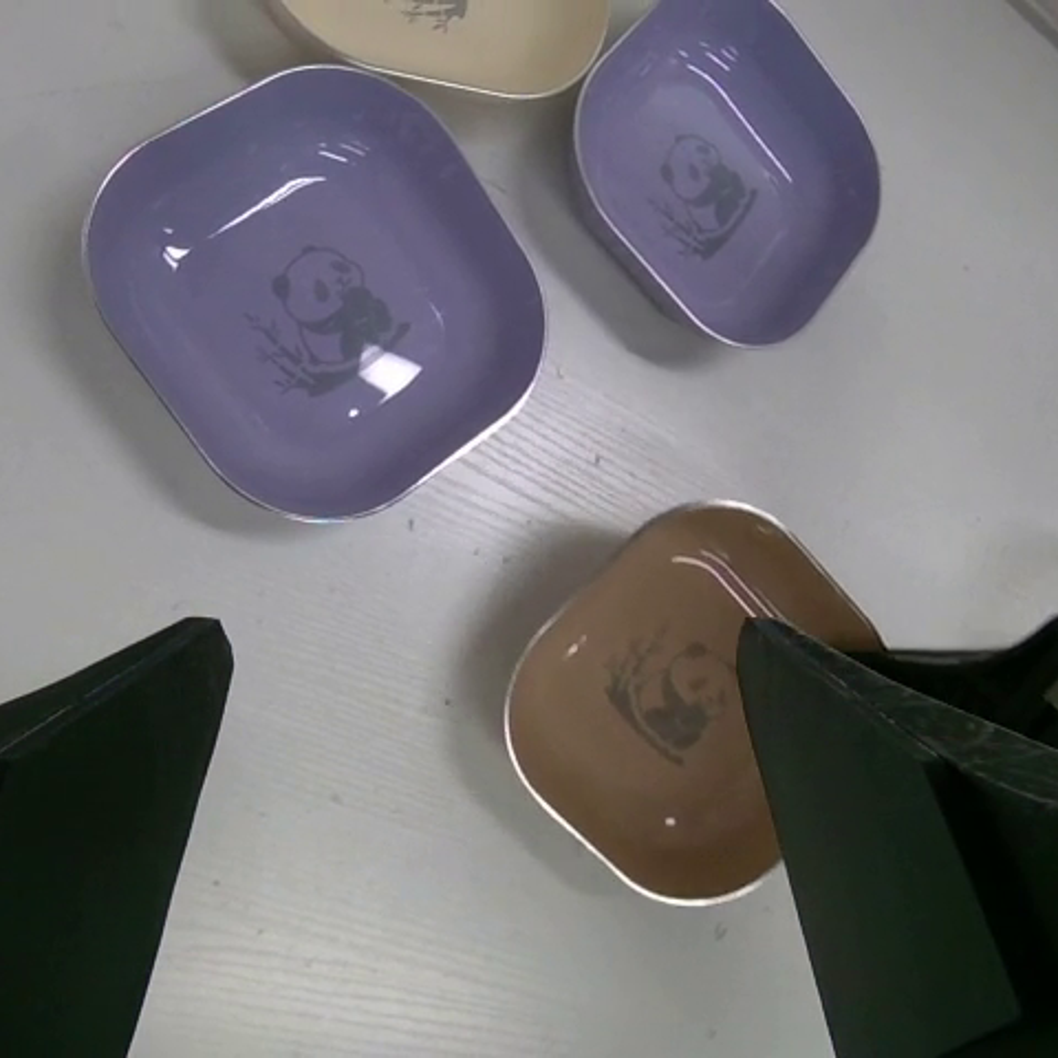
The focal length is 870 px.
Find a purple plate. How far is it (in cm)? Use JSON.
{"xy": [314, 281], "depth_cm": 32.7}
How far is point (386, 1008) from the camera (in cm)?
33.4
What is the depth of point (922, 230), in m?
0.455
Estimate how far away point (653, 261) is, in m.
0.387
